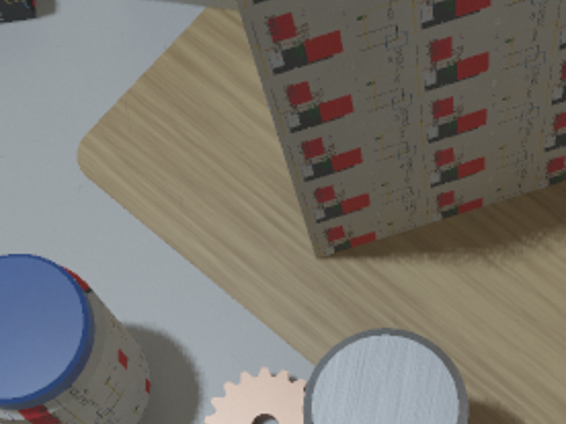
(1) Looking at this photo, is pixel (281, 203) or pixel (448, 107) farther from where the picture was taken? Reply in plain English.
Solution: Pixel (281, 203) sits farther back.
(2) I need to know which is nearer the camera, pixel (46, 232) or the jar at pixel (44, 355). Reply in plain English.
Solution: Going with the jar at pixel (44, 355).
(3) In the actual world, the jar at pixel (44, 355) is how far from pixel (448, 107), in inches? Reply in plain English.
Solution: Best guess: 8 in.
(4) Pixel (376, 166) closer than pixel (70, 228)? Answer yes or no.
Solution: Yes
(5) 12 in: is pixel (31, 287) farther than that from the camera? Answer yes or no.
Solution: Yes
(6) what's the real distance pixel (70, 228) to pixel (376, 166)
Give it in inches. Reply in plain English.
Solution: The distance is about 7 in.
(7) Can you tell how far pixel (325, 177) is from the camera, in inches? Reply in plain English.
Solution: The depth is 25 in.
